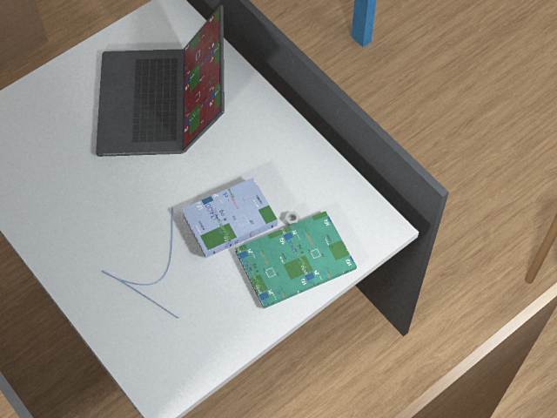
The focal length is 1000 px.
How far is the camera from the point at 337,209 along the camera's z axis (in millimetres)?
2449

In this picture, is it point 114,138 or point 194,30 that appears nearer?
point 114,138

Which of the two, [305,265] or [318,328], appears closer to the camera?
[305,265]

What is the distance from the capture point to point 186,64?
8.637 ft

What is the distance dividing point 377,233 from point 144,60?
788 millimetres

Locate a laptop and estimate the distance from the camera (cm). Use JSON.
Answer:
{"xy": [162, 95], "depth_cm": 260.4}

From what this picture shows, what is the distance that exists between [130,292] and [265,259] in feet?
1.077

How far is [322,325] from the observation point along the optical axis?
121.08 inches

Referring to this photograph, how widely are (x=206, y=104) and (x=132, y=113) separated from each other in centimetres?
23.2

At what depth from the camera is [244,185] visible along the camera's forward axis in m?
2.445

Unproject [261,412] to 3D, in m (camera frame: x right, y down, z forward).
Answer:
(-0.050, 0.599, 2.940)

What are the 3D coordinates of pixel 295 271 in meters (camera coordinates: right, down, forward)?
(0.040, 0.146, 2.347)

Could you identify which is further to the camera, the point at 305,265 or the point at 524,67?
the point at 524,67

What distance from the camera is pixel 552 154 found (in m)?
3.380

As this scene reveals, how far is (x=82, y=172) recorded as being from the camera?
8.208ft

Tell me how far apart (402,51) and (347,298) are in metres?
0.998

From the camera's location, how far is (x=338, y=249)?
237.5 centimetres

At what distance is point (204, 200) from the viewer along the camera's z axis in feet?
7.956
